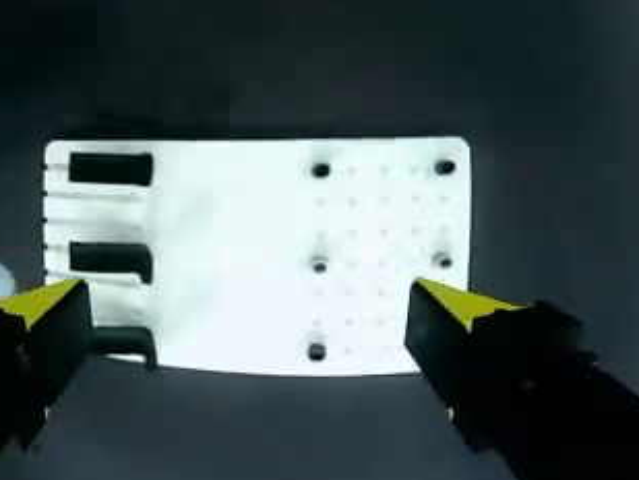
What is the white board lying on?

A dark surface

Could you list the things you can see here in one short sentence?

A white board with black pegs and black strips, two black-and-yellow gripper fingers, and a dark surface.

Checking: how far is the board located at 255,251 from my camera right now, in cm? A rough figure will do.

28 centimeters

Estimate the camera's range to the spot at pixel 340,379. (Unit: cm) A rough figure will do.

30 centimeters

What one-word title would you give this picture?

Pegboard

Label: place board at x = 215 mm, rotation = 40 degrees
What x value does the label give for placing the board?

215 mm

